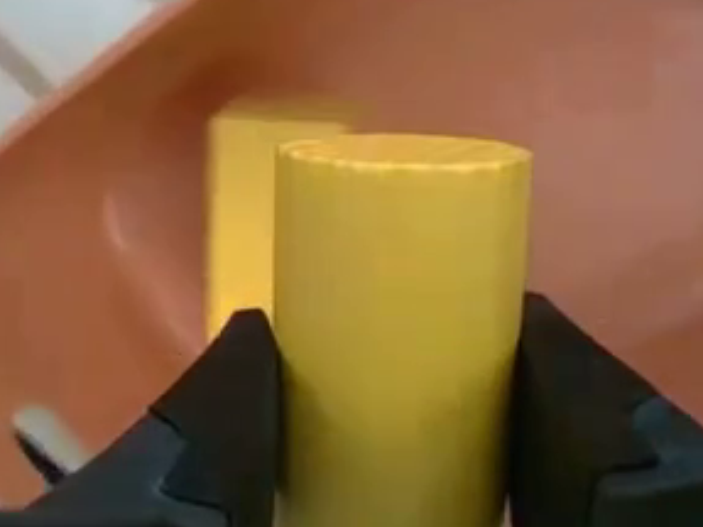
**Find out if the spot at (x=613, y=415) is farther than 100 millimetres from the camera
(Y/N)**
N

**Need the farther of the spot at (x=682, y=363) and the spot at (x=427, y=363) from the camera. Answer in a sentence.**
Of the two, the spot at (x=682, y=363) and the spot at (x=427, y=363), the farther is the spot at (x=682, y=363).

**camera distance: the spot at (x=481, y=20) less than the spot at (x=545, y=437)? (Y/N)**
N

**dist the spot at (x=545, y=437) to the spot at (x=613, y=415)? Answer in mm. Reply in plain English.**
Straight-line distance, the spot at (x=545, y=437) to the spot at (x=613, y=415): 8 millimetres.

